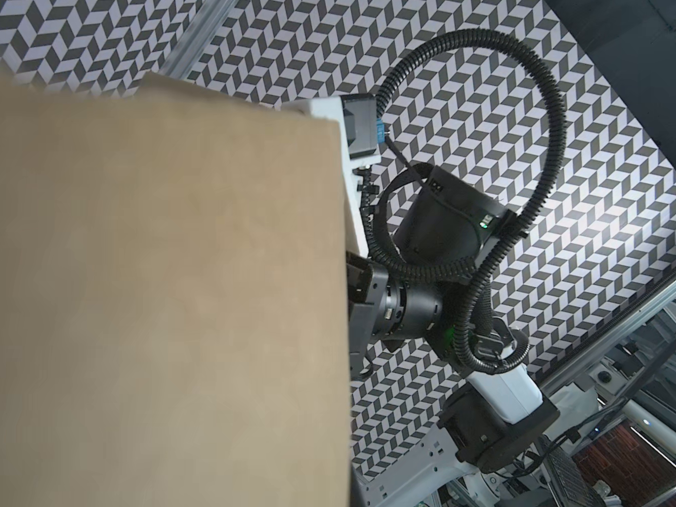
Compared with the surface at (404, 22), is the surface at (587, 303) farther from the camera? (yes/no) yes
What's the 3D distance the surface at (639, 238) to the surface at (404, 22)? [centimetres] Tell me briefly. 64.7 cm
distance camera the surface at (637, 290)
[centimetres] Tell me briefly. 80.0 cm, roughly.
